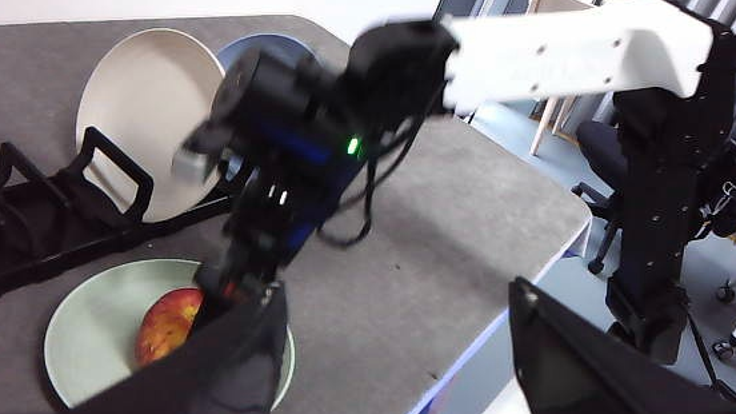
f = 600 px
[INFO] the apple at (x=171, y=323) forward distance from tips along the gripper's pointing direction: 31.9 centimetres.
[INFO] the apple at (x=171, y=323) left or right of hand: Left.
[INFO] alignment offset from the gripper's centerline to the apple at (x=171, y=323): 19.1 centimetres to the left, 22.2 centimetres down.
